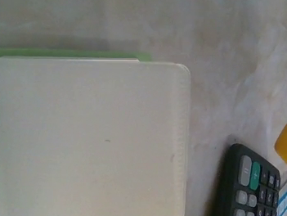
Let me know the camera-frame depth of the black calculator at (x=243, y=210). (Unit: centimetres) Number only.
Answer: 23.4
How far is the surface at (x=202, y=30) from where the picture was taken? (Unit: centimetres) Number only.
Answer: 20.2
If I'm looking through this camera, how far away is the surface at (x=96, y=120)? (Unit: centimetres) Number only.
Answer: 14.6
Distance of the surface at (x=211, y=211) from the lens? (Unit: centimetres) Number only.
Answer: 23.8
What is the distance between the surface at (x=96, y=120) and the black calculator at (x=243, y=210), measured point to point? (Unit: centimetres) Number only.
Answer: 15.0
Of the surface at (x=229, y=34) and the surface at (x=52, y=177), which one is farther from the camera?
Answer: surface at (x=229, y=34)
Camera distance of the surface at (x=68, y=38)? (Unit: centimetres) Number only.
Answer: 13.3
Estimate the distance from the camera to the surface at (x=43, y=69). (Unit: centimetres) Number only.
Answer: 12.6
